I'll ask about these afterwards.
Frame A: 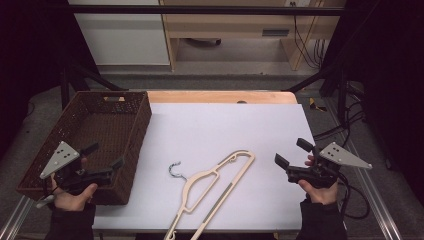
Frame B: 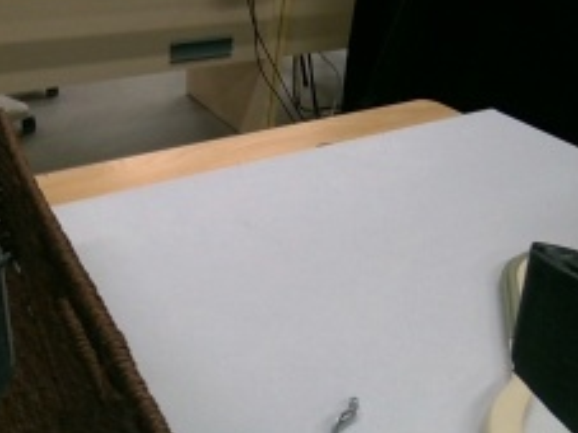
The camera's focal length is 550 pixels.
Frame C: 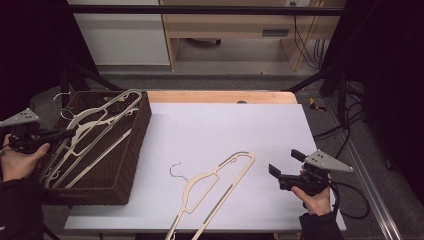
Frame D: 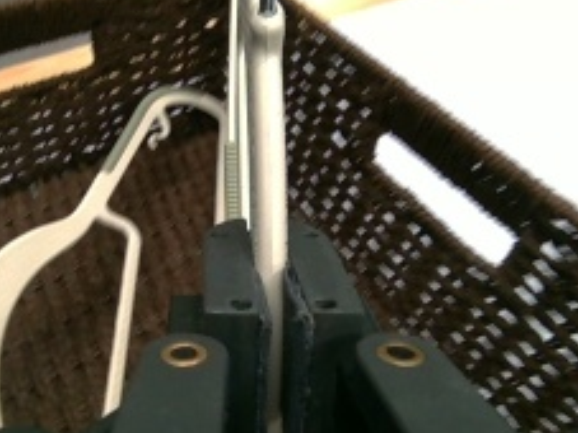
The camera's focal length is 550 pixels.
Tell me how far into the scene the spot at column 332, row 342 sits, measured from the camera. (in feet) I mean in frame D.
0.3
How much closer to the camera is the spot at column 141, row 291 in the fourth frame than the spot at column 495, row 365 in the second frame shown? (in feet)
0.3
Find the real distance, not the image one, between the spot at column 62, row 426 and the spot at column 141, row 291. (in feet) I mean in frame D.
0.3
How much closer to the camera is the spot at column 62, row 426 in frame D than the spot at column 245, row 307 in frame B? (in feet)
0.5
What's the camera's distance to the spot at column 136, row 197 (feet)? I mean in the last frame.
1.1
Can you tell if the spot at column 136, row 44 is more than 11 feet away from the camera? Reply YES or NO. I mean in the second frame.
NO
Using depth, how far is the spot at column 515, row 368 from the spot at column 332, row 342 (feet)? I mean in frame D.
0.7
